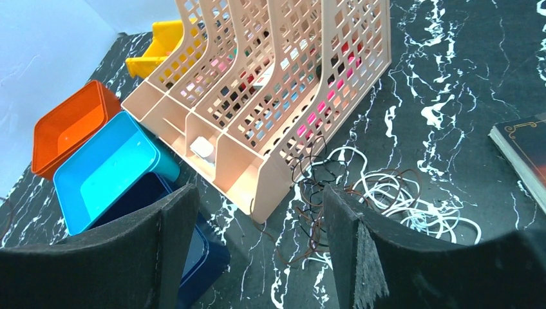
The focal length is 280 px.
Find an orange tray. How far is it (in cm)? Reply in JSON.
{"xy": [69, 125], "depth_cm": 68.8}
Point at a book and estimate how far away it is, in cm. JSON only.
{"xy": [518, 135], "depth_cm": 30.1}
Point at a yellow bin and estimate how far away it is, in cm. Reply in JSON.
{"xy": [167, 30], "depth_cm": 62.7}
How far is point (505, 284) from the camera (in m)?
0.039
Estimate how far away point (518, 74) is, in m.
0.354
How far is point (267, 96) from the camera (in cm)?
43.8
